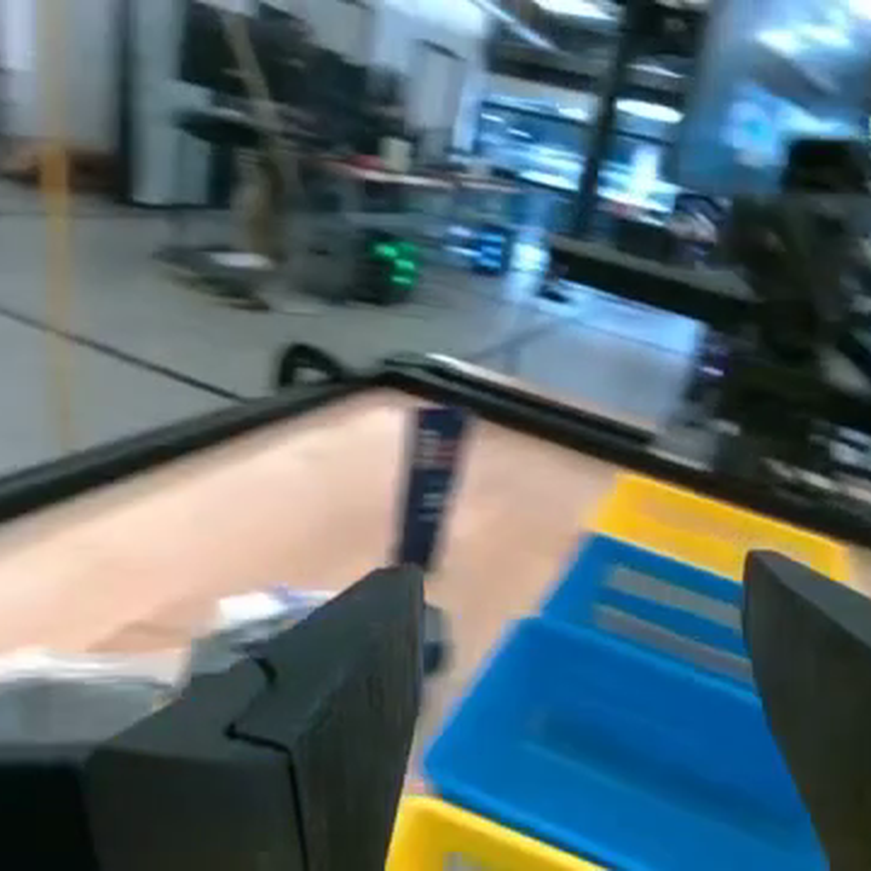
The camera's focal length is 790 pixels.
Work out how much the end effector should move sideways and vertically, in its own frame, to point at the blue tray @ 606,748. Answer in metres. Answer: right by 0.032, down by 0.183
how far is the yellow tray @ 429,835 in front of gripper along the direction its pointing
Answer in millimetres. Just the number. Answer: 76
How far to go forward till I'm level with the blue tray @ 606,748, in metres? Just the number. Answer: 0.175
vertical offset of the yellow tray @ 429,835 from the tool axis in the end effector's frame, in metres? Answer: down by 0.127
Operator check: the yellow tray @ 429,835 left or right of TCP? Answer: left
